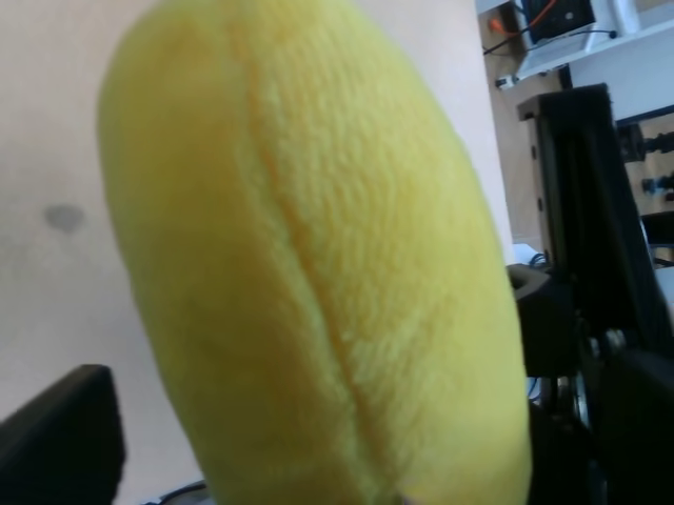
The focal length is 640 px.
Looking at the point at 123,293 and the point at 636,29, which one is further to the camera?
the point at 636,29

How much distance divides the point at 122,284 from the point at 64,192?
0.068 metres

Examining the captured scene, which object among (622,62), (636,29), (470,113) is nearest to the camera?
(470,113)

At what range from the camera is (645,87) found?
3339 millimetres

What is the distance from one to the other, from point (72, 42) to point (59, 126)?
0.059 metres

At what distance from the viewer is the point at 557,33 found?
291.9 cm

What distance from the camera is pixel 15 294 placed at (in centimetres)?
36.8

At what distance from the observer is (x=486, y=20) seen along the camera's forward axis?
9.395 ft

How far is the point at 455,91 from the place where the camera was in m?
0.828

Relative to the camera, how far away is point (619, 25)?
2775 millimetres

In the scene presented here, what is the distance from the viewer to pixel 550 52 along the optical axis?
2942 millimetres

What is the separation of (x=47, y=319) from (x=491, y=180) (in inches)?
24.97

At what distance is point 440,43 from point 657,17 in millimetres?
2605

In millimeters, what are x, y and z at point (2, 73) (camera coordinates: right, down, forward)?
(-197, -106, 379)

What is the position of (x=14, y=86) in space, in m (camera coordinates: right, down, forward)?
(-0.193, -0.099, 0.383)

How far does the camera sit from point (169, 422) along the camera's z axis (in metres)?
0.435

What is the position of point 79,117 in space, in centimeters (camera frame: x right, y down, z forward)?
(-16.6, -8.7, 41.3)

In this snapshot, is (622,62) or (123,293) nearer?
(123,293)

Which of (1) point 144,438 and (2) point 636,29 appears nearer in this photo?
(1) point 144,438

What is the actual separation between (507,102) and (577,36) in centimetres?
42.5

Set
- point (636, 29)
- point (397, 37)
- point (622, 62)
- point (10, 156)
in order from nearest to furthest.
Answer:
point (10, 156) → point (397, 37) → point (636, 29) → point (622, 62)

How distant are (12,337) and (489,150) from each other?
2.199ft

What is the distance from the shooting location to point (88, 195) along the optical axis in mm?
411
